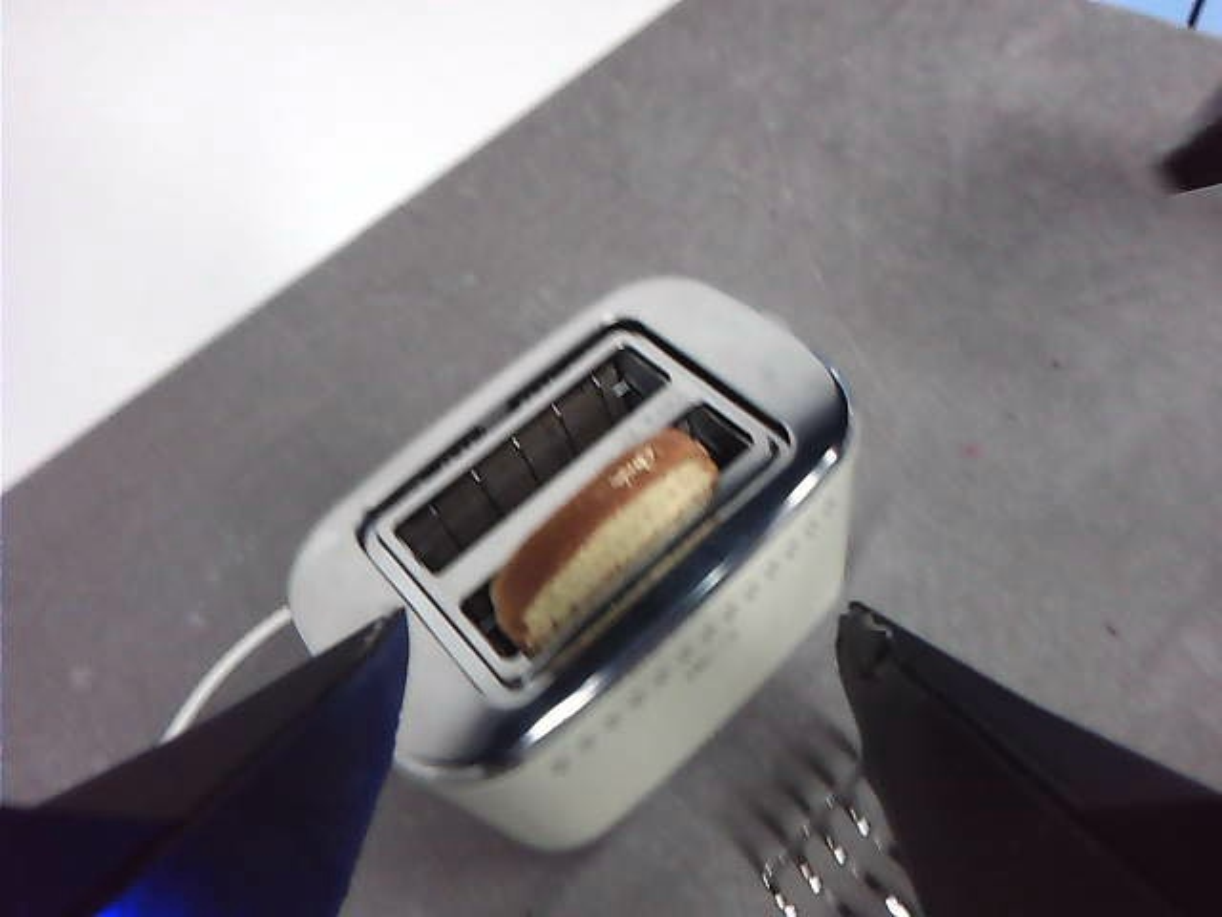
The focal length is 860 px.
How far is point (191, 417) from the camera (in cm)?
70.4
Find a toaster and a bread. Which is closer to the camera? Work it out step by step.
Toaster: pixel (631, 765), depth: about 41.2 cm
Bread: pixel (608, 535), depth: about 32.0 cm
Comparison: 32.0 < 41.2
Closer: bread
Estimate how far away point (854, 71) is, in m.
0.79
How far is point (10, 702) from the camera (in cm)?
59.5
